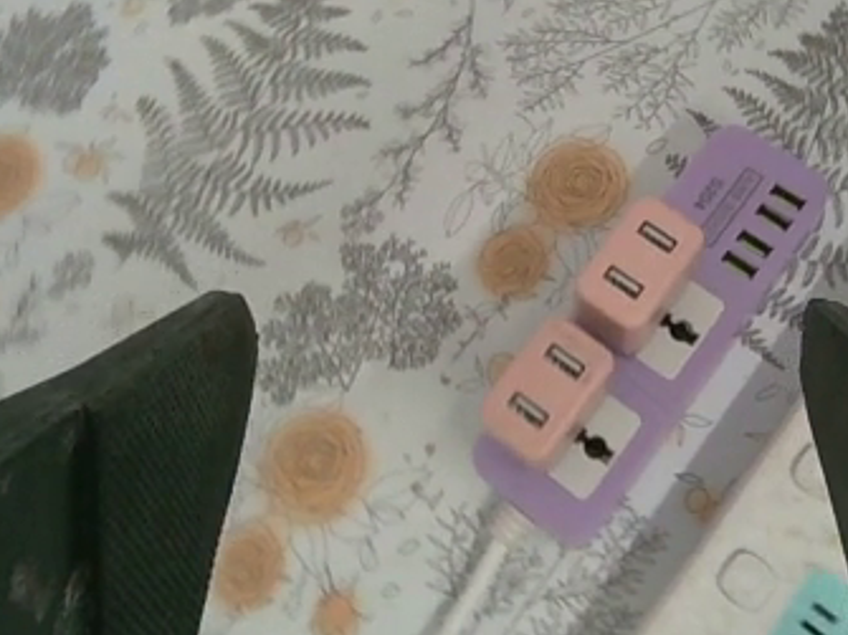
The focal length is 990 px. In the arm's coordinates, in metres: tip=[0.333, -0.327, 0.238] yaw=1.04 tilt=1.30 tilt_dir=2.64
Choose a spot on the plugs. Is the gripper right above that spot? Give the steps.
Plugs: at (553, 388)
Going straight down, the gripper lands at: (583, 496)
Offset right in the image: about -0.007 m
Offset up in the image: about 0.025 m
Image right, in the arm's axes = (cos(yaw), sin(yaw)) = (cos(1.04), sin(1.04)) = (0.506, 0.862)
Image up, in the arm's axes = (-sin(yaw), cos(yaw)) = (-0.862, 0.506)
Move = offset right * image right + offset up * image up = -0.007 * (0.506, 0.862) + 0.025 * (-0.862, 0.506) = (-0.025, 0.007) m
Goal = tip + move = (0.333, -0.327) + (-0.025, 0.007) = (0.308, -0.320) m
Length of the move = sqrt((-0.025)^2 + 0.007^2) = 0.026 m
Lined up (within 0.02 m)? 0.026 >= 0.02, so no
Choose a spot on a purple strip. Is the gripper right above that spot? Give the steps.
Purple strip: at (760, 216)
Going straight down, the gripper lands at: (583, 496)
Offset right in the image: about 0.065 m
Offset up in the image: about 0.097 m
Image right, in the arm's axes = (cos(yaw), sin(yaw)) = (cos(1.04), sin(1.04)) = (0.506, 0.862)
Image up, in the arm's axes = (-sin(yaw), cos(yaw)) = (-0.862, 0.506)
Move = offset right * image right + offset up * image up = 0.065 * (0.506, 0.862) + 0.097 * (-0.862, 0.506) = (-0.051, 0.105) m
Goal = tip + move = (0.333, -0.327) + (-0.051, 0.105) = (0.282, -0.222) m
Length of the move = sqrt((-0.051)^2 + 0.105^2) = 0.117 m
Lined up (within 0.02 m)? 0.117 >= 0.02, so no
